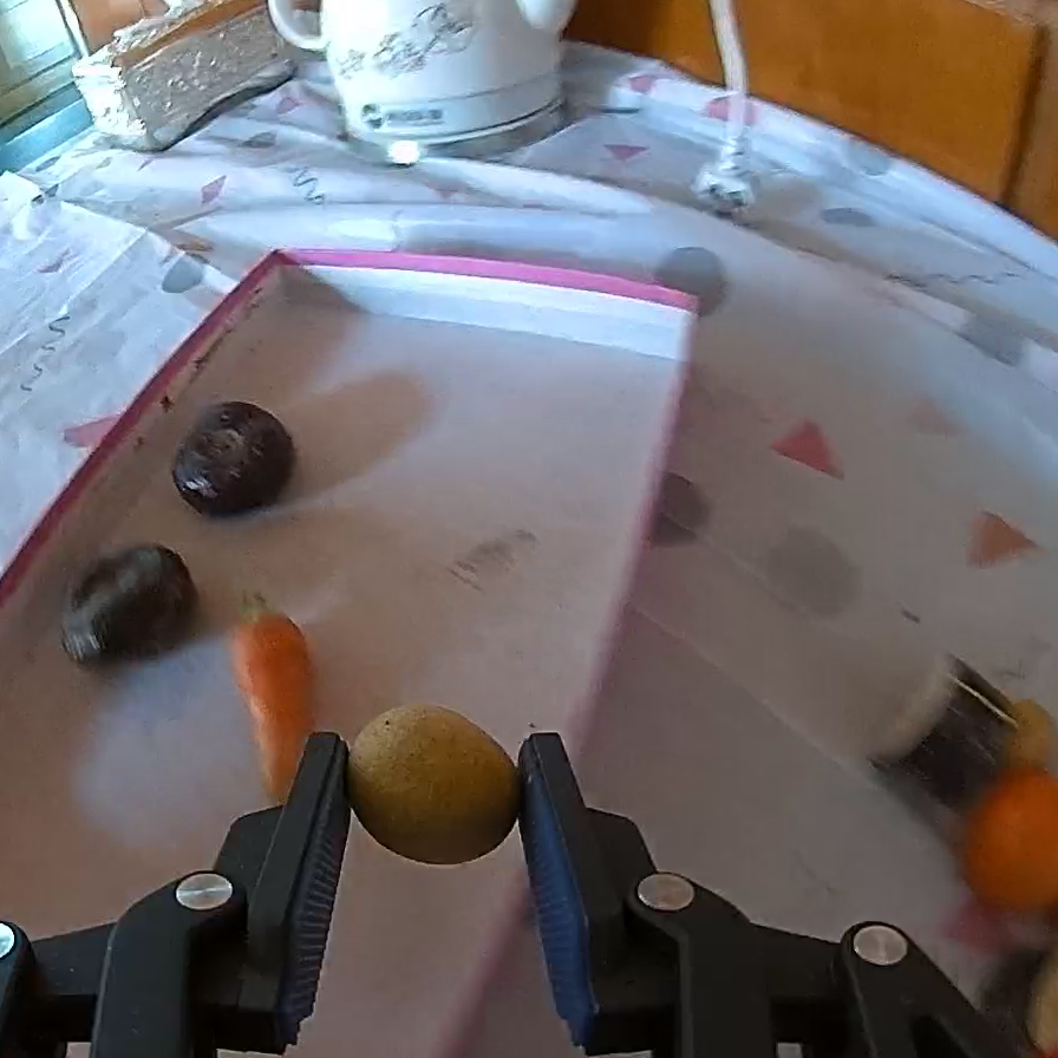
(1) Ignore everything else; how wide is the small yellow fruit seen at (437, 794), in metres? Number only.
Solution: 0.029
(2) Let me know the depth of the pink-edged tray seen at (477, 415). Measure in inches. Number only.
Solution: 10.3
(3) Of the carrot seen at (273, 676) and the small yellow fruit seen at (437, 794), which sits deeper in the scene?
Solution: carrot
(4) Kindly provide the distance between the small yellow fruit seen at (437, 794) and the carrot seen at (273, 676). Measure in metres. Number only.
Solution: 0.095
